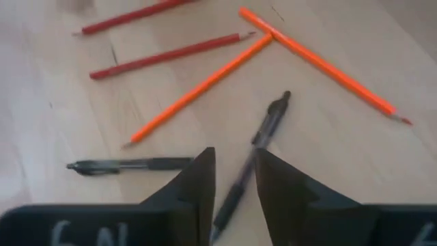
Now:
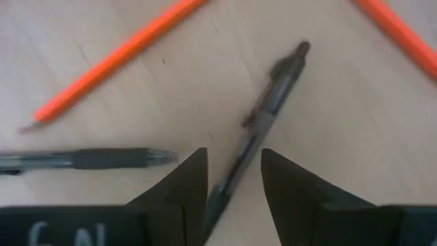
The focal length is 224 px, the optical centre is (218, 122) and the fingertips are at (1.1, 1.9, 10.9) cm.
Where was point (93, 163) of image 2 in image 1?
[160, 165]
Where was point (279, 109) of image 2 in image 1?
[273, 133]
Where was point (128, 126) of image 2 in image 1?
[181, 144]
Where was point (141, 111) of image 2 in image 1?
[189, 136]
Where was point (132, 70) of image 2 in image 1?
[184, 113]
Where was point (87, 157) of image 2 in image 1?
[156, 162]
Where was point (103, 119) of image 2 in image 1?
[167, 140]
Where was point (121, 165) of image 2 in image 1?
[175, 167]
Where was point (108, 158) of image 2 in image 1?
[169, 162]
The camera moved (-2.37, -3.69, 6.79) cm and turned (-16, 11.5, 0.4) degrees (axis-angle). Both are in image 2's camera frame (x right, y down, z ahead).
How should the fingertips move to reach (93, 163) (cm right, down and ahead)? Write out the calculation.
In image 1: (160, 165)
Lens distortion: small
Without the rotation = (160, 165) rotated by (16, -11.5, -0.4) degrees = (110, 103)
Disparity in y = 103 − 163 = -60 px
Pixels from centre = 103 − 122 = -19 px
Depth = (focal length × move down − pixels from centre × move ahead) ÷ disparity = (224 × (-3.69) − (-19) × 6.79) ÷ (-60) = (-826.56 − (-129.01)) ÷ (-60) = -697.55 ÷ (-60) = 11.6 cm
Right of the camera = (x − centre x) × depth ÷ focal length = (93 − 218) × 11.6 ÷ 224 = -6.5 cm
Down from the camera = (y − centre y) × depth ÷ focal length = (163 − 122) × 11.6 ÷ 224 = 2.1 cm
From the fingertips = (right, down, depth) − fingertips = (-6.5, 2.1, 11.6) − (1.1, 1.9, 10.9) = (-7.6, 0.2, 0.7) cm
Is that point where the fingertips would close? no
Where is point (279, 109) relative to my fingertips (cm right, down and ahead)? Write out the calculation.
In image 1: (273, 133)
Lens distortion: small
Without the rotation = (273, 133) rotated by (16, -11.5, -0.4) degrees = (227, 70)
Disparity in x = 227 − 279 = -52 px
Pixels from centre = 227 − 218 = 9 px
Depth = (focal length × move right − pixels from centre × move ahead) ÷ disparity = (224 × (-2.37) − 9 × 6.79) ÷ (-52) = (-530.88 − 61.11) ÷ (-52) = -591.99 ÷ (-52) = 11.4 cm
Right of the camera = (x − centre x) × depth ÷ focal length = (279 − 218) × 11.4 ÷ 224 = 3.1 cm
Down from the camera = (y − centre y) × depth ÷ focal length = (109 − 122) × 11.4 ÷ 224 = -0.7 cm
From the fingertips = (right, down, depth) − fingertips = (3.1, -0.7, 11.4) − (1.1, 1.9, 10.9) = (2.0, -2.6, 0.5) cm
Is that point where the fingertips would close? no
